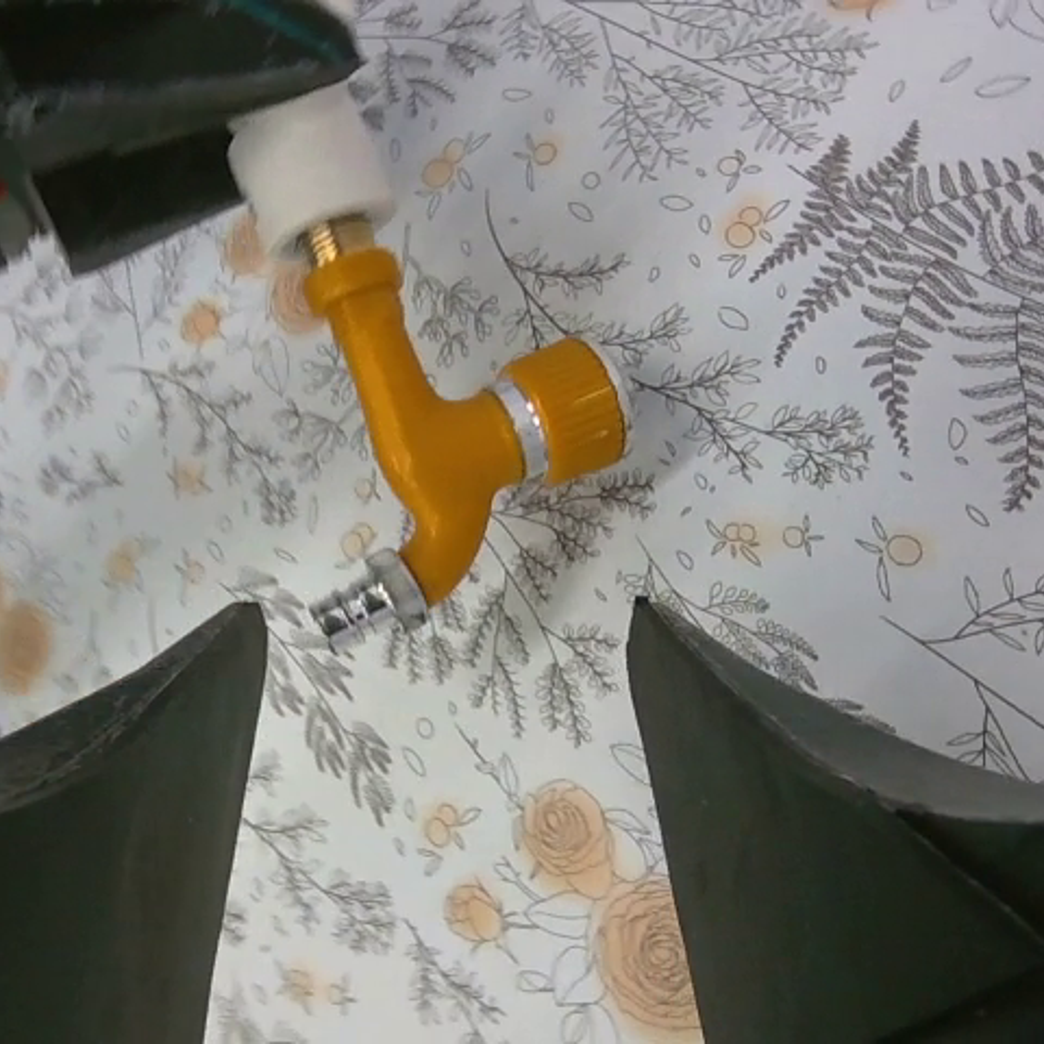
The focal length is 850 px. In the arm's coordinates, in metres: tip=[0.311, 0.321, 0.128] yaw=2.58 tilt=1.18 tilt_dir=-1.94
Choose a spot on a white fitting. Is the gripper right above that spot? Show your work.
White fitting: at (303, 157)
Going straight down, the gripper lands at: (619, 670)
Offset right in the image: about -0.044 m
Offset up in the image: about 0.121 m
Image right, in the arm's axes = (cos(yaw), sin(yaw)) = (cos(2.58), sin(2.58)) = (-0.846, 0.533)
Image up, in the arm's axes = (-sin(yaw), cos(yaw)) = (-0.533, -0.846)
Move = offset right * image right + offset up * image up = -0.044 * (-0.846, 0.533) + 0.121 * (-0.533, -0.846) = (-0.027, -0.126) m
Goal = tip + move = (0.311, 0.321) + (-0.027, -0.126) = (0.284, 0.195) m
Length of the move = sqrt((-0.027)^2 + (-0.126)^2) = 0.129 m
Lined up (within 0.02 m)? 0.129 >= 0.02, so no
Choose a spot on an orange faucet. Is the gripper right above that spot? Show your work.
Orange faucet: at (551, 423)
Going straight down, the gripper lands at: (619, 670)
Offset right in the image: about -0.001 m
Offset up in the image: about 0.061 m
Image right, in the arm's axes = (cos(yaw), sin(yaw)) = (cos(2.58), sin(2.58)) = (-0.846, 0.533)
Image up, in the arm's axes = (-sin(yaw), cos(yaw)) = (-0.533, -0.846)
Move = offset right * image right + offset up * image up = -0.001 * (-0.846, 0.533) + 0.061 * (-0.533, -0.846) = (-0.032, -0.052) m
Goal = tip + move = (0.311, 0.321) + (-0.032, -0.052) = (0.279, 0.269) m
Length of the move = sqrt((-0.032)^2 + (-0.052)^2) = 0.061 m
Lined up (within 0.02 m)? 0.061 >= 0.02, so no
